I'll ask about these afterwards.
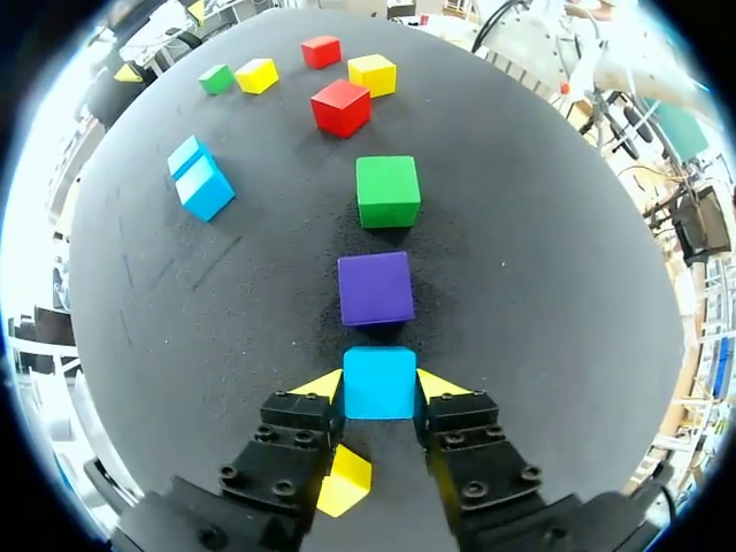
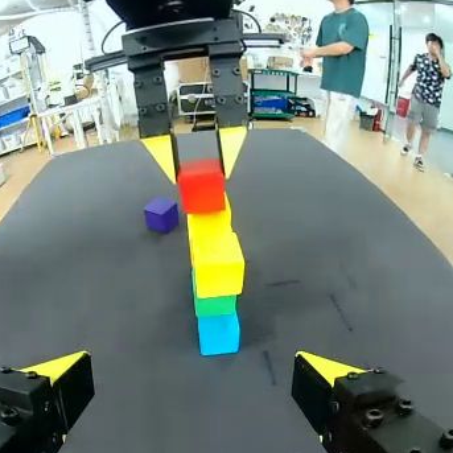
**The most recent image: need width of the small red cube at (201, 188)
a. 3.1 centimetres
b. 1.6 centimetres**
a.

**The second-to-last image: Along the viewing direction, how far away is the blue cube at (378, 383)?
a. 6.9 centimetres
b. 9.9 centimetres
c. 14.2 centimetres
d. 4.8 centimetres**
b.

